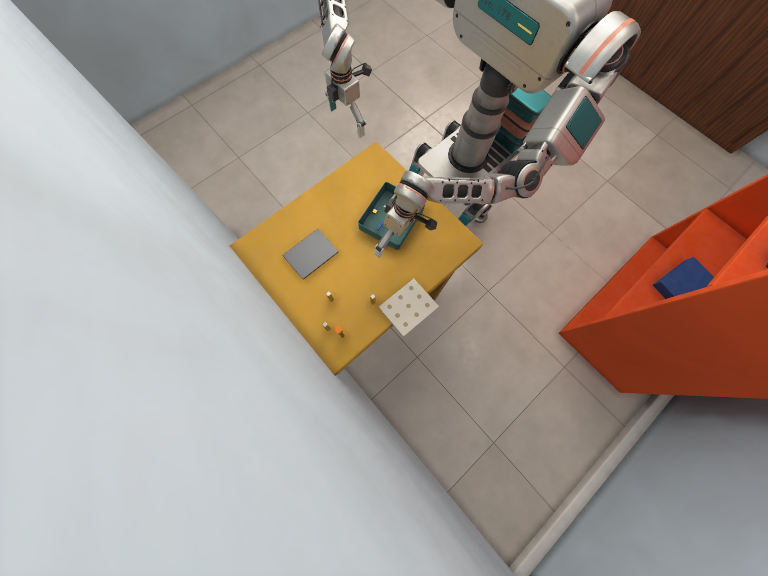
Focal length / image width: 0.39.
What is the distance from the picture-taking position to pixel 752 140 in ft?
7.210

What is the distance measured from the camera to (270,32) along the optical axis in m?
2.431

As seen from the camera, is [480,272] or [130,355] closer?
[130,355]

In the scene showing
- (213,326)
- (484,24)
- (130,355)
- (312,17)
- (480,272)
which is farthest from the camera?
(312,17)

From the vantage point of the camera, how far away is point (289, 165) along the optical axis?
2.171m

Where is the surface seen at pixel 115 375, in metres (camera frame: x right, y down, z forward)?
(-0.125, 0.041, 0.147)

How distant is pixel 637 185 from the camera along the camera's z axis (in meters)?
2.174

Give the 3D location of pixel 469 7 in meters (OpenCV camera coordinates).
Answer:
(0.262, -0.858, 0.968)

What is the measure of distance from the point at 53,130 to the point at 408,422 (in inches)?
67.43

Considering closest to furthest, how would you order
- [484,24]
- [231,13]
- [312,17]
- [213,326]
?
[213,326] → [484,24] → [231,13] → [312,17]

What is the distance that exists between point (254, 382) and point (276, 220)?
0.959m

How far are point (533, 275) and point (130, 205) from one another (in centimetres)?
201.3

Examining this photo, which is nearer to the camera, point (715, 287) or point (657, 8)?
point (715, 287)

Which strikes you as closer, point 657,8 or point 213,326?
point 213,326

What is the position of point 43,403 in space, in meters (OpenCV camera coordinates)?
(-0.116, 0.039, 0.107)

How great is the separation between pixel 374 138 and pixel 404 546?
233.4cm

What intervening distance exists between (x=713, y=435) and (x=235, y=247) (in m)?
2.114

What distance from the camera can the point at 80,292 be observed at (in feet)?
0.560

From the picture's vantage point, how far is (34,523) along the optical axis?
82mm

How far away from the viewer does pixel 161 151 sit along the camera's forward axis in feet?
7.170

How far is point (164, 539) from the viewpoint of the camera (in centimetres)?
10.9

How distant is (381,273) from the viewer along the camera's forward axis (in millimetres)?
1110

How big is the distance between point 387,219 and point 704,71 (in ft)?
8.996
